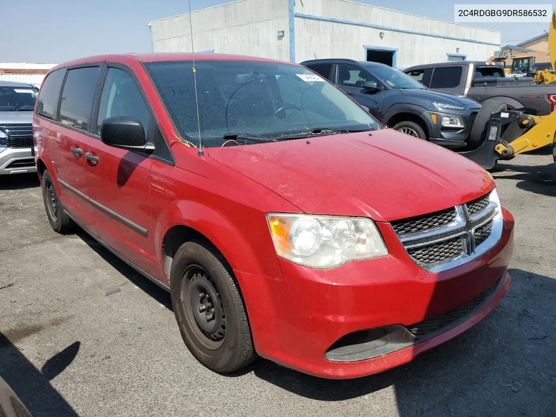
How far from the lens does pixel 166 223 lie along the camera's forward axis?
8.68ft

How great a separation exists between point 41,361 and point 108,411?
0.75 metres

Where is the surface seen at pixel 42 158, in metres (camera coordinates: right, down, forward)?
(-2.57, -0.54, 4.84)

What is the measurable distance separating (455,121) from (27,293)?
21.1 feet

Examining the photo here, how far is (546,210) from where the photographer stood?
17.9ft

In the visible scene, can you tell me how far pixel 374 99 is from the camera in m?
8.01

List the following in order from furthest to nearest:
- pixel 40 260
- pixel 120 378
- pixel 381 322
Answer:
pixel 40 260, pixel 120 378, pixel 381 322

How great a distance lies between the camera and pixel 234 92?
10.3ft

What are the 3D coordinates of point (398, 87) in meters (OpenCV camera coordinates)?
(2.16, -2.17, 7.98)

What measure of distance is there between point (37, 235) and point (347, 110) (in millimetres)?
3857

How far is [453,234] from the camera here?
2.21 meters

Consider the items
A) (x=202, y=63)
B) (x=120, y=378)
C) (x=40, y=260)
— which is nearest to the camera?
(x=120, y=378)

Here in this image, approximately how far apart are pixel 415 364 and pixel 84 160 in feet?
9.56

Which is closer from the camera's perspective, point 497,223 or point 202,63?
point 497,223

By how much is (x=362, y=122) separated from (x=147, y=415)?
2.52 metres

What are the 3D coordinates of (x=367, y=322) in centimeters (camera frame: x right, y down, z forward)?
(40, 51, 198)

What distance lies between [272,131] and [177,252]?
1006 mm

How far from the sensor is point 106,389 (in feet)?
8.09

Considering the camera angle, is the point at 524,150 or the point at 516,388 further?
the point at 524,150

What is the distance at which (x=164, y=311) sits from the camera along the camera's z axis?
10.9 ft

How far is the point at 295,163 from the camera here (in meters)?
2.40

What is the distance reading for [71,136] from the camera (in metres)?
3.93

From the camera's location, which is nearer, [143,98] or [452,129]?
[143,98]
